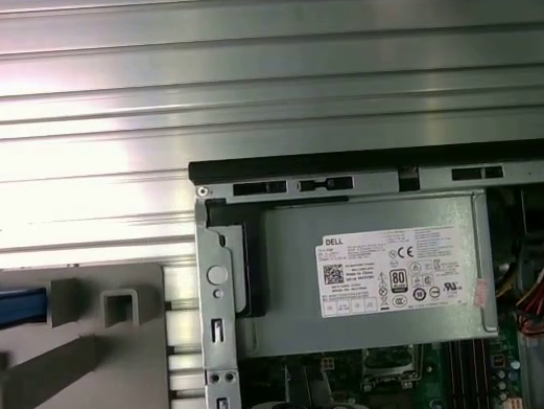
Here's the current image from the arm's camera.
Q1. Which is closest to the camera between the grey power supply box at 383,275 and the point at 96,272?
A1. The grey power supply box at 383,275

Q2. Depth comparison between the point at 16,398 and the point at 77,367: which is farther?
A2. The point at 77,367

Q3. Distance from the point at 241,255 to the grey power supply box at 383,275?
A3. Approximately 8 cm

Q4. What distance is the point at 241,255 from the camera at?
A4. Approximately 20 cm

Q5. The point at 49,154 from the point at 96,272, distance?
A5. Approximately 12 cm

Q6. Using depth, how far is the point at 25,22 from the point at 77,367?
A6. Approximately 32 cm

Q7. I'm trying to figure out if the point at 527,173 or the point at 25,22 is closer to the camera. Which?
A7. The point at 527,173

Q8. The point at 49,154 is less than 30 cm from camera, true? Write 1 for yes and 0 for no.
A8. 0

